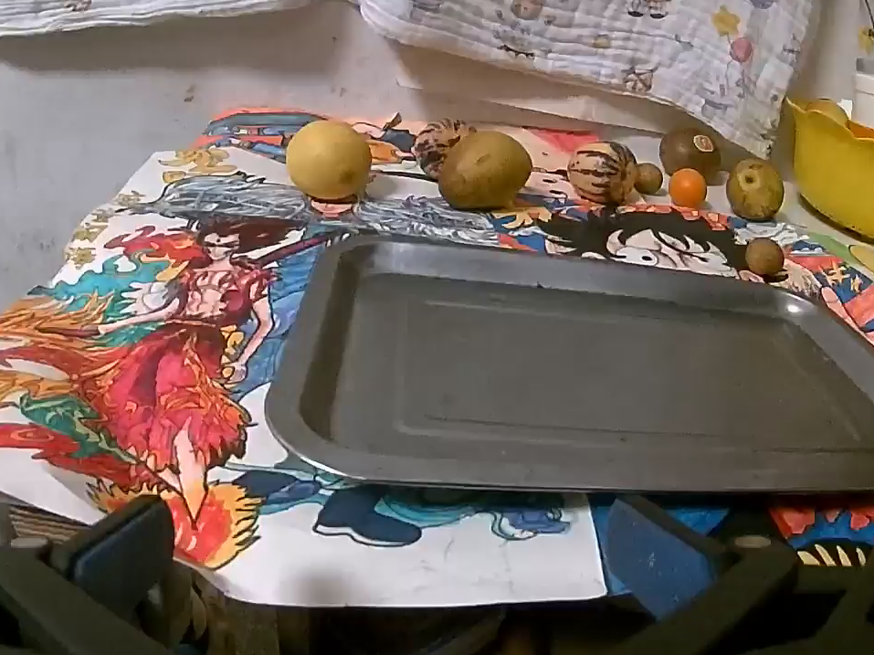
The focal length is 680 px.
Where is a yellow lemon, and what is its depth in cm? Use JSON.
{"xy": [329, 157], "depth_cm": 44.1}
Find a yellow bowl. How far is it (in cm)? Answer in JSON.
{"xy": [868, 192], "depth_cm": 48.3}
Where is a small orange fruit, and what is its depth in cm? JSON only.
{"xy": [687, 187], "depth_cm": 52.1}
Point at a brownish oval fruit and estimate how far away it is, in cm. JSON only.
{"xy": [484, 170], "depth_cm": 44.9}
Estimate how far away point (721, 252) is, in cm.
44.7
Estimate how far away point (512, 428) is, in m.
0.26
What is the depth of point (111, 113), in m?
0.64
